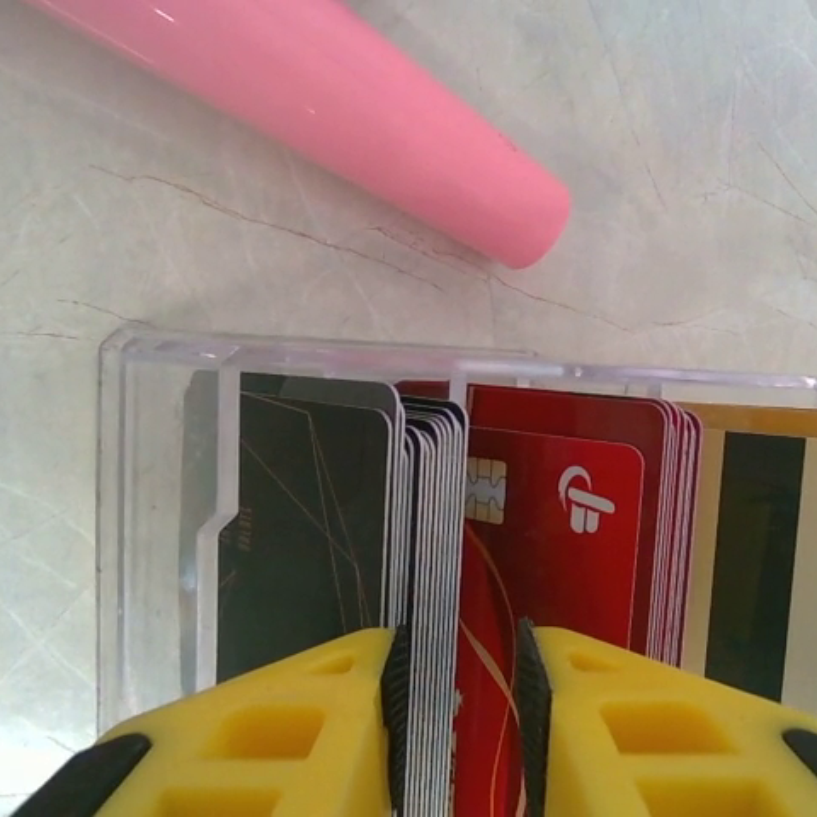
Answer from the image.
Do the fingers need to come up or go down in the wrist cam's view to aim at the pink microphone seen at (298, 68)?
up
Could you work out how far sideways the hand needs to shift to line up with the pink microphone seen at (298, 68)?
left by 1.1 inches
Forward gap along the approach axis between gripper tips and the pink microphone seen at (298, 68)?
2.2 inches
